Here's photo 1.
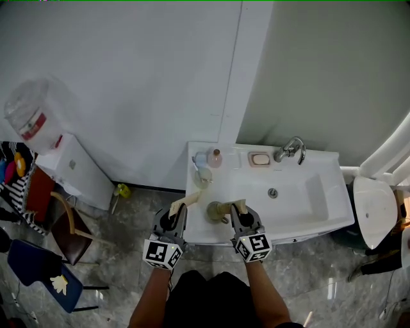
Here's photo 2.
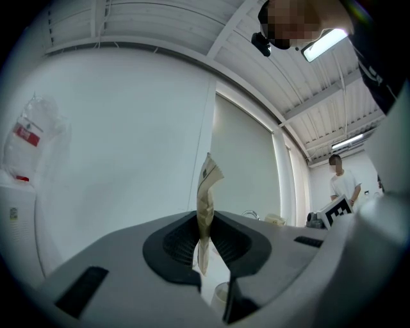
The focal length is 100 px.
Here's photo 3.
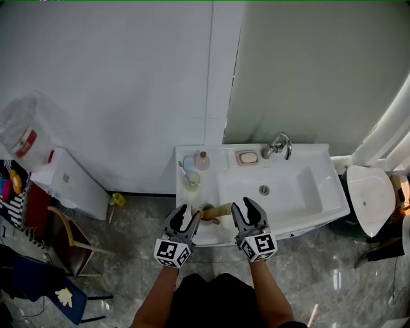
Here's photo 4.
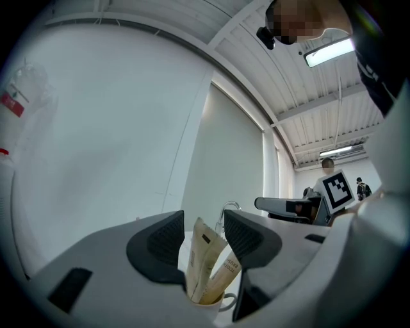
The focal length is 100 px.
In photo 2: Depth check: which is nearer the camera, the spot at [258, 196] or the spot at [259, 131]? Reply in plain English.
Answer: Looking at the spot at [258, 196] and the spot at [259, 131], what sits nearer the lens is the spot at [258, 196].
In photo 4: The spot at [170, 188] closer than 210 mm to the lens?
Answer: no
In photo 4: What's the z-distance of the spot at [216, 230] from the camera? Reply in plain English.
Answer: The estimated depth of the spot at [216, 230] from the camera is 534 mm.
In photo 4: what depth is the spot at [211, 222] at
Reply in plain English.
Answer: Relative to the camera, the spot at [211, 222] sits at a depth of 799 mm.
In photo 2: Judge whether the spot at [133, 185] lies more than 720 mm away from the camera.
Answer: no
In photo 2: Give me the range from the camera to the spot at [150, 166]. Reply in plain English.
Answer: Along the camera's viewing axis, the spot at [150, 166] is 480 mm out.
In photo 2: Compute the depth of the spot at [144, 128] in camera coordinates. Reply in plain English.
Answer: The estimated depth of the spot at [144, 128] from the camera is 520 mm.
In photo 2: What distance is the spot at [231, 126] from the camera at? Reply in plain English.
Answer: The distance between the lens and the spot at [231, 126] is 1224 mm.
